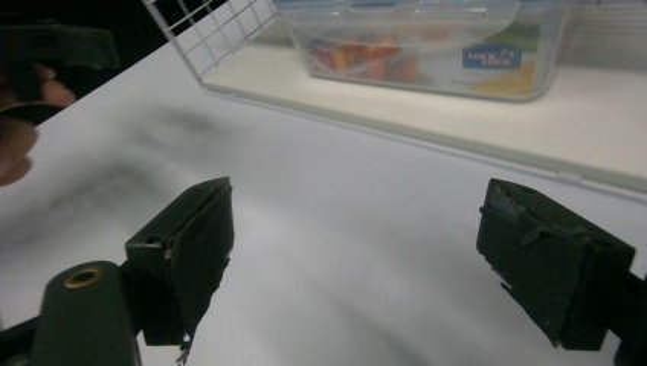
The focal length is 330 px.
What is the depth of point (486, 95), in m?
0.20
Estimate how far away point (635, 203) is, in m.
0.15
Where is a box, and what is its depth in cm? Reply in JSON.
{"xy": [466, 48], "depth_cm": 18.4}
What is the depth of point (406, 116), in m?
0.22
